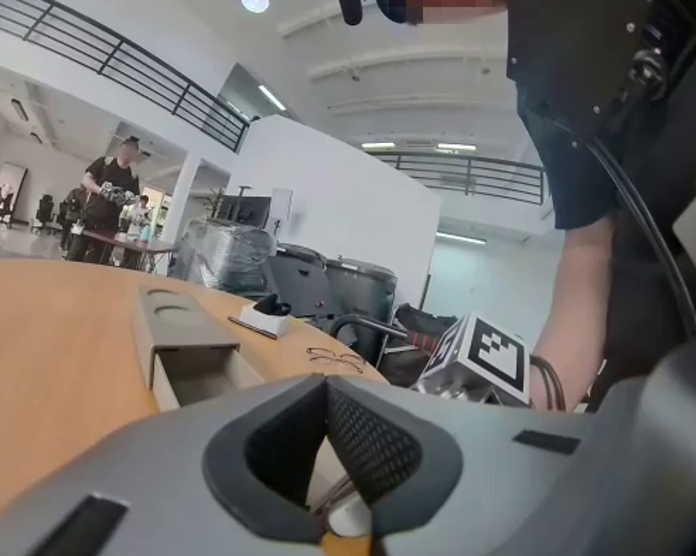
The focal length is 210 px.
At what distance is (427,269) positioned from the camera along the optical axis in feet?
9.365

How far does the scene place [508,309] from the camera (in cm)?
509.7

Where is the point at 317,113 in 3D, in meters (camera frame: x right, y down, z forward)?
(-1.045, -6.256, 6.760)

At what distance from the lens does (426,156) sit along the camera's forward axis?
4754 millimetres

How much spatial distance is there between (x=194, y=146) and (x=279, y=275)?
492.6 centimetres

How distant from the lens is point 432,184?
4983 mm

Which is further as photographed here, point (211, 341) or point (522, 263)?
point (522, 263)

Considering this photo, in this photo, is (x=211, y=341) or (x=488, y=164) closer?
(x=211, y=341)

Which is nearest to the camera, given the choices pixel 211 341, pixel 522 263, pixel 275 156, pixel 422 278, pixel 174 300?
pixel 211 341

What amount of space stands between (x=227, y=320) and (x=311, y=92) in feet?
29.162

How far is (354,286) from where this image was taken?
2010 mm

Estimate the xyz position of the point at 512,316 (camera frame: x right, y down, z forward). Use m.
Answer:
(4.436, 1.061, 5.038)

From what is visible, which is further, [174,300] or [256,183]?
[256,183]

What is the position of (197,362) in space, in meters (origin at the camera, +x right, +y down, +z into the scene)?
(-0.249, 0.147, 0.296)

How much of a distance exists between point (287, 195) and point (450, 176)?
399.5 cm

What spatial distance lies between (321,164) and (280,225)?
1.390 m

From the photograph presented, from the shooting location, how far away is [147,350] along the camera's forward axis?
0.223 metres

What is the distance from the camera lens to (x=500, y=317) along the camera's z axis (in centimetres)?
515.9

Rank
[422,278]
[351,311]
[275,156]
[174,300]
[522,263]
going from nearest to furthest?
[174,300] → [351,311] → [422,278] → [275,156] → [522,263]

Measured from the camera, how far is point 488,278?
5.353 metres

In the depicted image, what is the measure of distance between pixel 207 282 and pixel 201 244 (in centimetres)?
33.7

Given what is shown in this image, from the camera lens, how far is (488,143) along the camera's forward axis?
652.9 cm

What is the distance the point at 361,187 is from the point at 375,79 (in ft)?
17.859
